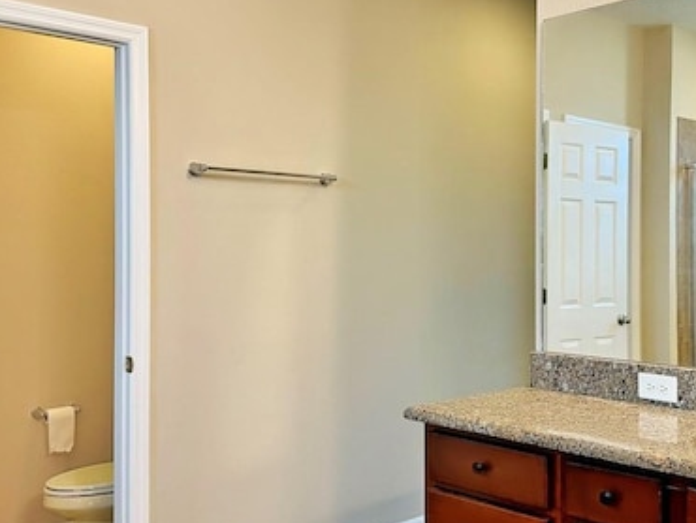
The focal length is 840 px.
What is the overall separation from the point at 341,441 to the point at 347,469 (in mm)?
130

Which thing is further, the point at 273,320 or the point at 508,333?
the point at 508,333

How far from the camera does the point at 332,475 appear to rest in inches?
141

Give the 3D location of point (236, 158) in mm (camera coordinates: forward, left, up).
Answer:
(3194, 418, 387)

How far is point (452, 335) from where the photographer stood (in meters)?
3.99

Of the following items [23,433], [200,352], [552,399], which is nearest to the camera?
[552,399]

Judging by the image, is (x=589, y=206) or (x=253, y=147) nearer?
(x=589, y=206)

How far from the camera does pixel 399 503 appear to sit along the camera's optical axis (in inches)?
151

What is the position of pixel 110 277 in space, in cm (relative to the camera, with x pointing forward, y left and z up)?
(412, 113, -7)

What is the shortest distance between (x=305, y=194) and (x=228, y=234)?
39cm

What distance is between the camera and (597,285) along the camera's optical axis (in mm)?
2550

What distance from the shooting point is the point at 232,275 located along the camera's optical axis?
3213mm

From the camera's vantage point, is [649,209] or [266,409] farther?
[266,409]

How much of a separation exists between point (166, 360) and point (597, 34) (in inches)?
71.8

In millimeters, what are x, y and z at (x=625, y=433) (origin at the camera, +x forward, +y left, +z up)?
(1963, -654, -405)

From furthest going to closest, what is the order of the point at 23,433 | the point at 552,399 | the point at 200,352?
the point at 23,433, the point at 200,352, the point at 552,399

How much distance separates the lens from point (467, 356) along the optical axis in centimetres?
407

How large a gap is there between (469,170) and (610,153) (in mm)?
1529

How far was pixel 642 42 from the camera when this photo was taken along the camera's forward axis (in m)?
2.38

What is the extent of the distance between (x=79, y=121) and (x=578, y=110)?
2404 mm

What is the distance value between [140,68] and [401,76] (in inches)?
50.1

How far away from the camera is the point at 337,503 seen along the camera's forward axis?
142 inches

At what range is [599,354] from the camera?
8.14 ft
